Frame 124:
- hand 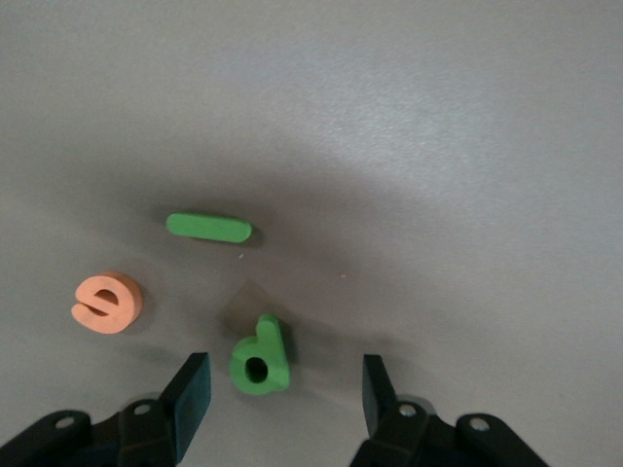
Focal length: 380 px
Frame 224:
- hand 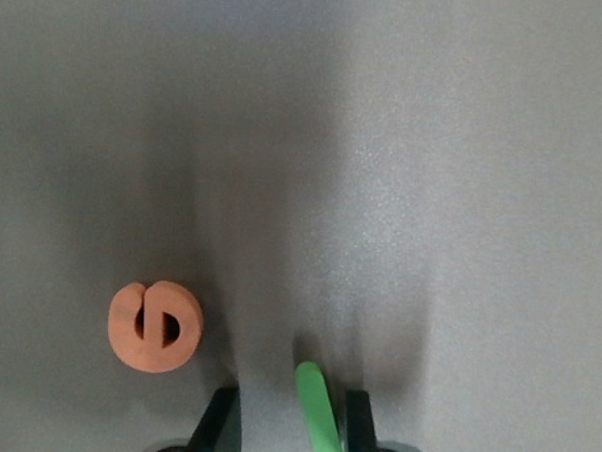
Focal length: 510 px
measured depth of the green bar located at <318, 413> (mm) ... 152
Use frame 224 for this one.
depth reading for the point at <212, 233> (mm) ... 151
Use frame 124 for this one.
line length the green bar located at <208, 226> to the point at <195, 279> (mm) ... 27
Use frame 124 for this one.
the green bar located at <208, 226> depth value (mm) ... 150
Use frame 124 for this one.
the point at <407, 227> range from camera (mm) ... 156
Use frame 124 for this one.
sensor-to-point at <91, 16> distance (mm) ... 144
